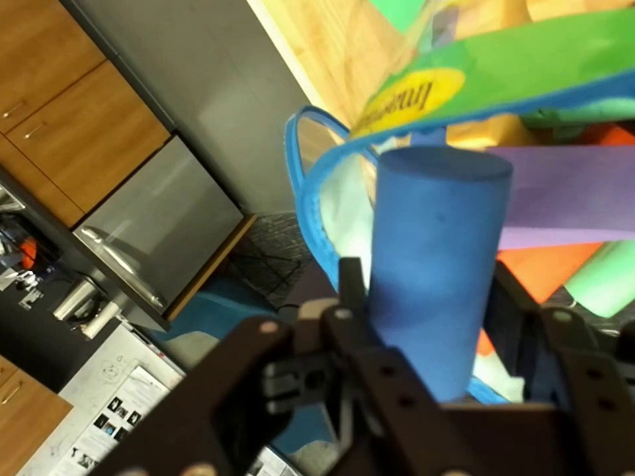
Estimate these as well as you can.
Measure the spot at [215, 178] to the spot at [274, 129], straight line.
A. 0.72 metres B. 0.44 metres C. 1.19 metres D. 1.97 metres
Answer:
A. 0.72 metres
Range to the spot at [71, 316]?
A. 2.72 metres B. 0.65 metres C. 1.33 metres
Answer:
A. 2.72 metres
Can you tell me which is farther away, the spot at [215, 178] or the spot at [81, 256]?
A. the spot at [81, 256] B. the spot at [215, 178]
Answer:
B. the spot at [215, 178]
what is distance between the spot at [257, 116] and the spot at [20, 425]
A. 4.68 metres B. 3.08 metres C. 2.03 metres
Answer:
C. 2.03 metres
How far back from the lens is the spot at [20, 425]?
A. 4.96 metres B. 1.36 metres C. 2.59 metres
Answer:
C. 2.59 metres
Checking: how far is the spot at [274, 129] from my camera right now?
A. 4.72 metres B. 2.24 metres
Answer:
B. 2.24 metres
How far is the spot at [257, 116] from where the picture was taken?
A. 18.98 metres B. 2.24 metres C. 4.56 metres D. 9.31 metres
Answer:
B. 2.24 metres
